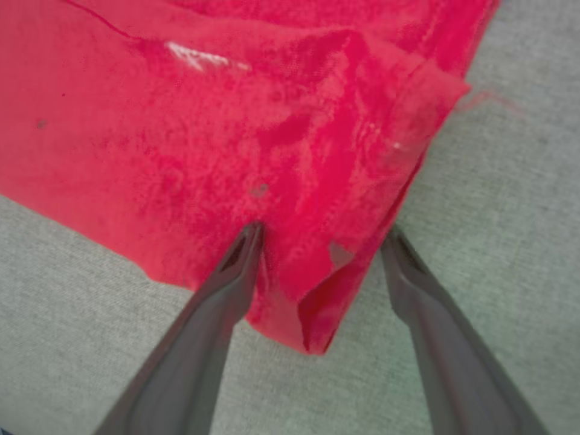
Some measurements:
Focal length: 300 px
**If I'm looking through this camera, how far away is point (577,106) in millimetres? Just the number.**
81

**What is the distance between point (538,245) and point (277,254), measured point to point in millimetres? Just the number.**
85

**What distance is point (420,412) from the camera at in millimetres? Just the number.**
101

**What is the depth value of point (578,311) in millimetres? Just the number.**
87

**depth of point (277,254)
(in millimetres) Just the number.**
99

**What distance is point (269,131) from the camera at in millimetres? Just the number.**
95

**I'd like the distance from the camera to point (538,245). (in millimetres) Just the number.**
87

